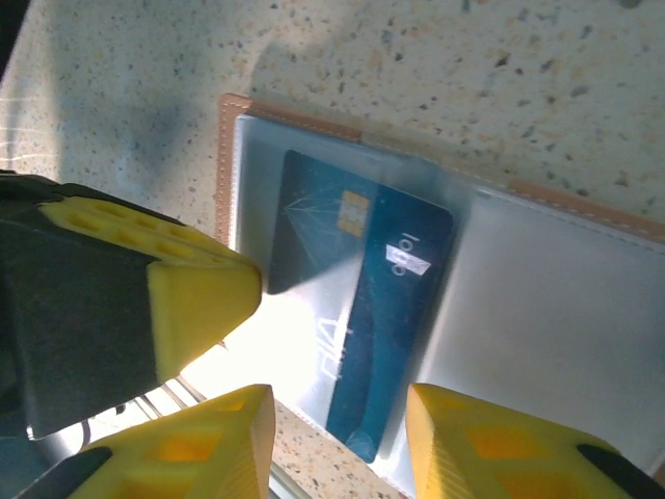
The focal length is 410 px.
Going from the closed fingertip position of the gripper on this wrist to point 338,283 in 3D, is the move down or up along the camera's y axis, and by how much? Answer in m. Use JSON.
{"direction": "up", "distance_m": 0.026}

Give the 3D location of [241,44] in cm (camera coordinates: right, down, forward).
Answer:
(-3.1, -7.0, 13.6)

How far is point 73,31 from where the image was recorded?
210mm

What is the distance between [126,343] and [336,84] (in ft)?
0.297

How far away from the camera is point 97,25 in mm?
193

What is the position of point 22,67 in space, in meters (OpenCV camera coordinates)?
(-0.208, -0.125, 0.269)

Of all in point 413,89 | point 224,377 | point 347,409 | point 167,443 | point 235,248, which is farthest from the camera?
point 224,377

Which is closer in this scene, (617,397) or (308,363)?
(617,397)

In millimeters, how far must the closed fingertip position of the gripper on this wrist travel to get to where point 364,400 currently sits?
33

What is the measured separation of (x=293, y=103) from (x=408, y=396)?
9.2 centimetres

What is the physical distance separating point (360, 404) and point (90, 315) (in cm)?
7.9

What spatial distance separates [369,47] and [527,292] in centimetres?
7.3

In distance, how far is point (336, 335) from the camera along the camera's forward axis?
4.91 inches

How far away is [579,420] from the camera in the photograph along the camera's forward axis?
0.086 metres

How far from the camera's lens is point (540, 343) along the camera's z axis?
0.087 metres

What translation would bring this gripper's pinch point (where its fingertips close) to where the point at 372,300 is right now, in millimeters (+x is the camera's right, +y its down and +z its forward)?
(9, -22, 20)

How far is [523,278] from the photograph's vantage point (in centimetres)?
8.6

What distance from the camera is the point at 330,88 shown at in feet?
0.385

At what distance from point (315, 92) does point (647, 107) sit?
3.22 inches

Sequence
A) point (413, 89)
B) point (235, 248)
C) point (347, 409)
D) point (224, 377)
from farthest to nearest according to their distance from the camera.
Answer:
point (224, 377) → point (235, 248) → point (347, 409) → point (413, 89)

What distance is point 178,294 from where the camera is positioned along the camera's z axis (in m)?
0.106

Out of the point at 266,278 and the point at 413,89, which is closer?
the point at 413,89

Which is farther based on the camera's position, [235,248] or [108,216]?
[235,248]

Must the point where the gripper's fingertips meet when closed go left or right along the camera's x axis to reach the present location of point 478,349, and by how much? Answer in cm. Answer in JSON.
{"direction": "right", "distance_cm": 3.3}

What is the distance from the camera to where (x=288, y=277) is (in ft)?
0.435

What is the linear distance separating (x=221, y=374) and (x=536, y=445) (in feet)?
0.529

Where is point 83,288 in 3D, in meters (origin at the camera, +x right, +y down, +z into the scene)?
(-0.061, 0.008, 0.097)
